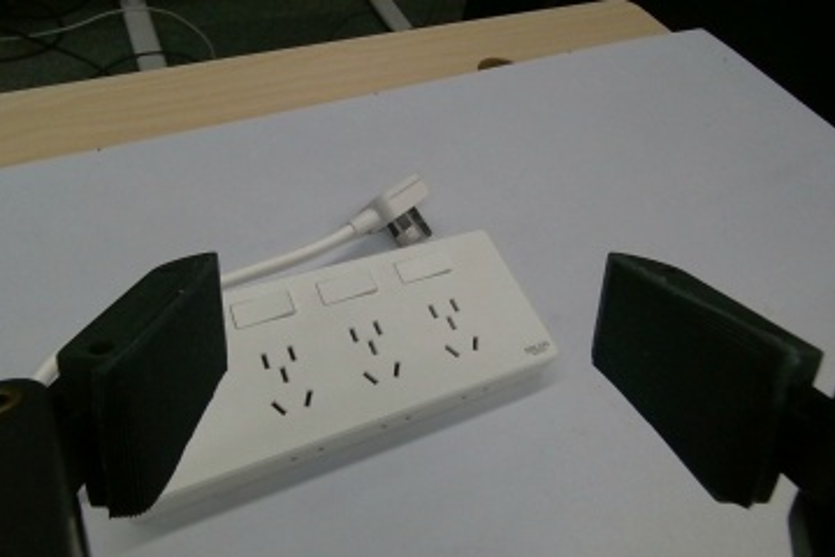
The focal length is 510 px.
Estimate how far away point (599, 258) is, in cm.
32.9
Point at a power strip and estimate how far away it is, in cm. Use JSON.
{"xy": [372, 342], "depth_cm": 24.7}
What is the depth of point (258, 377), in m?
0.229
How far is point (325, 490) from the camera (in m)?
0.230
